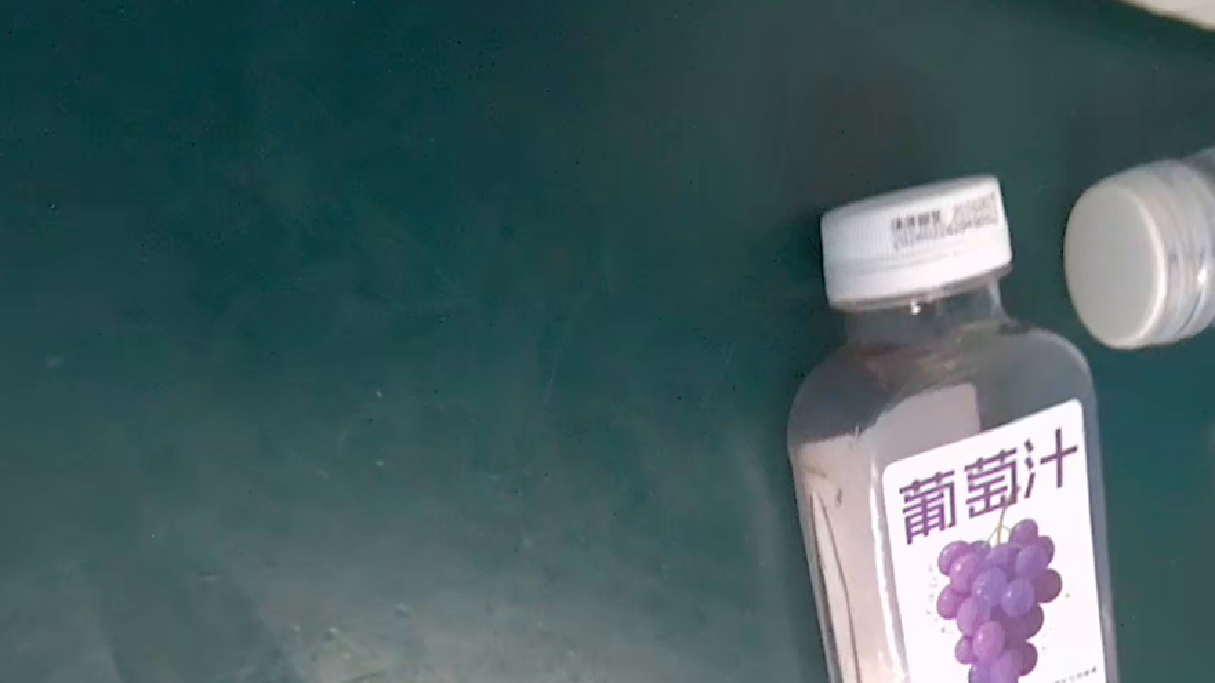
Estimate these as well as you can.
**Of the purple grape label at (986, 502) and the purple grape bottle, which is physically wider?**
purple grape bottle

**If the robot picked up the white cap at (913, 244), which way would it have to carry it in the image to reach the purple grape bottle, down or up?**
down

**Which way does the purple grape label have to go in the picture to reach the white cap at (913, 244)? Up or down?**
up

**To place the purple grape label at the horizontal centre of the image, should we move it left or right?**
left

